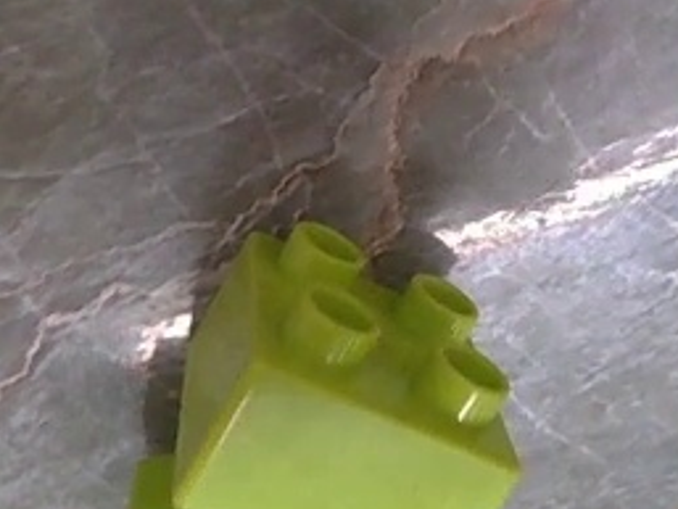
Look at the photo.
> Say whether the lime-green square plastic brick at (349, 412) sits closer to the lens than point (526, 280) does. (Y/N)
Y.
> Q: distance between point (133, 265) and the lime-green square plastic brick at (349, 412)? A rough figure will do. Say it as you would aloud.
Four centimetres.
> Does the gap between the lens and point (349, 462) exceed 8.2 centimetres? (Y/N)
Y.
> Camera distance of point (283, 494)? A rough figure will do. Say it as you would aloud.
Eleven centimetres.
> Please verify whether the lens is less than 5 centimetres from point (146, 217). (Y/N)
N.
